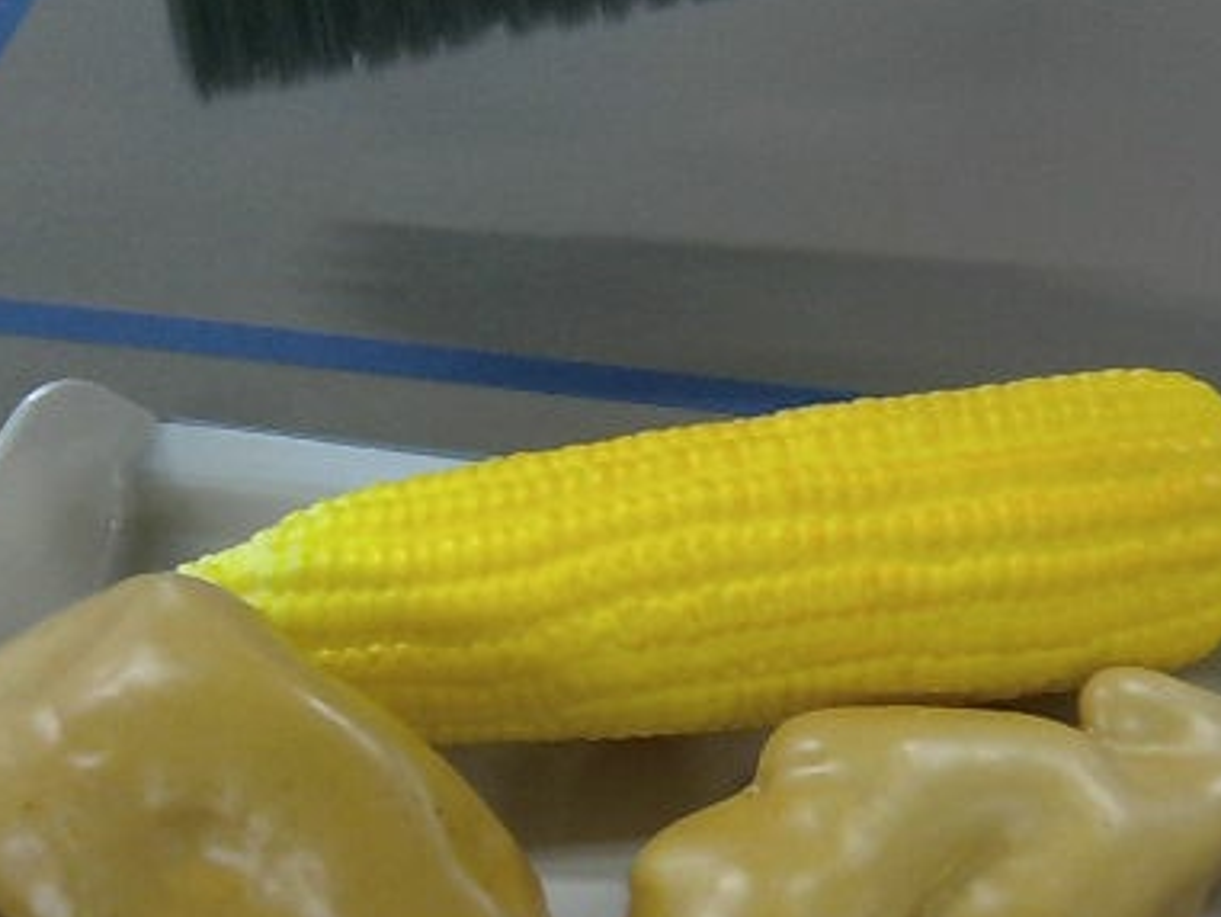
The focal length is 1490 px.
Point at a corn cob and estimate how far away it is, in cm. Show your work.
Pixel: (985, 543)
Edges: (785, 410), (818, 703)
Span in the image = √((818 - 785)² + (703 - 410)²) = 295 px
Physical span ≈ 4.5 cm
Distance from the camera = focal length · physical span / span in the image = 1490 · 4.5 / 295 = 22.7 cm
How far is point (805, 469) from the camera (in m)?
0.220
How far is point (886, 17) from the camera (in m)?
0.383
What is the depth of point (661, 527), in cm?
21.6
